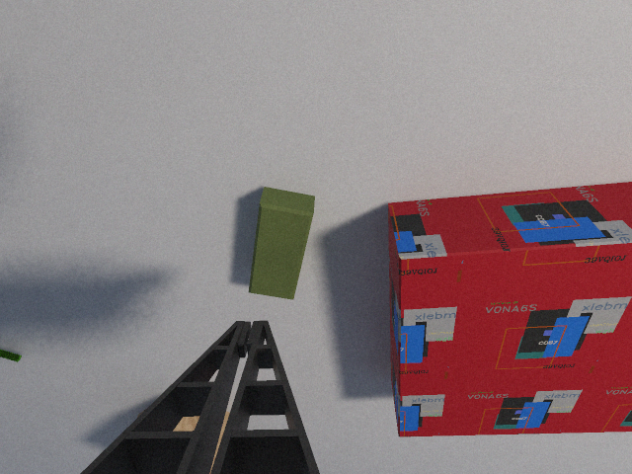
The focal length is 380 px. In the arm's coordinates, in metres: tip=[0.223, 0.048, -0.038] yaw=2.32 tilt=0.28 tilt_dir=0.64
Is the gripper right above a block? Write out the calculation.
Block: at (280, 242)
Going straight down, the gripper lands at: (270, 243)
Gap right in the image ≈ 0.005 m
Gap up in the image ≈ 0.001 m
Image right, in the arm's axes = (cos(yaw), sin(yaw)) = (cos(2.32), sin(2.32)) = (-0.681, 0.732)
Image up, in the arm's axes = (-sin(yaw), cos(yaw)) = (-0.732, -0.681)
Move = gap right × image right + gap up × image up = 0.005 × (-0.681, 0.732) + 0.001 × (-0.732, -0.681) = (-0.004, 0.003) m
Goal = tip + move = (0.223, 0.048) + (-0.004, 0.003) = (0.219, 0.051) m
Distance to move = √((-0.004)² + 0.003²) = 0.005 m
Lined up (within 0.02 m)? 0.005 < 0.02, so yes
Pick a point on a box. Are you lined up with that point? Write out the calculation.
Box: at (513, 312)
Going straight down, the gripper lands at: (270, 243)
Gap right in the image ≈ 0.108 m
Gap up in the image ≈ -0.021 m
Image right, in the arm's axes = (cos(yaw), sin(yaw)) = (cos(2.32), sin(2.32)) = (-0.681, 0.732)
Image up, in the arm's axes = (-sin(yaw), cos(yaw)) = (-0.732, -0.681)
Move = gap right × image right + gap up × image up = 0.108 × (-0.681, 0.732) + (-0.021) × (-0.732, -0.681) = (-0.058, 0.093) m
Goal = tip + move = (0.223, 0.048) + (-0.058, 0.093) = (0.165, 0.141) m
Distance to move = √((-0.058)² + 0.093²) = 0.110 m
Lined up (within 0.02 m)? 0.110 ≥ 0.02, so no
